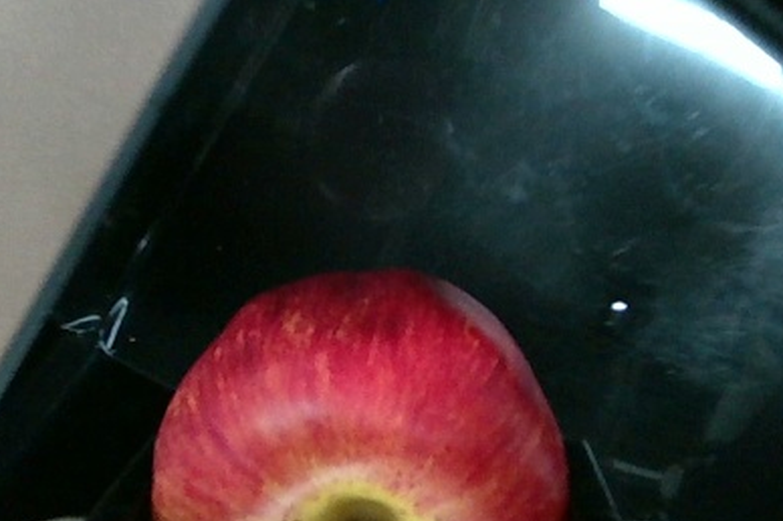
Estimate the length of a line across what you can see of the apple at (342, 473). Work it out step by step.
Real size ~ 6.6 cm
Edges: (154, 473), (568, 473)
Size in the image = 568 - 154 = 414 px
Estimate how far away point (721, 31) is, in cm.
24.6
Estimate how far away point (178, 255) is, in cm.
26.6
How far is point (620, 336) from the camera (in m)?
0.281
